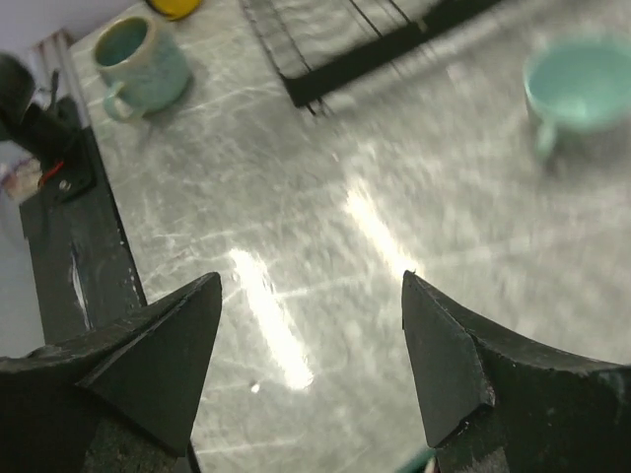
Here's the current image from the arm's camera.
### Which direction should the grey-green mug at (138, 61) be nudged, left or right, to bring it sideways toward the teal mug at (582, 84) in the picture?
Right

### If tape were laid horizontally from the left edge of the picture, which would it reach only using more tape, the grey-green mug at (138, 61) or the teal mug at (582, 84)?
The teal mug

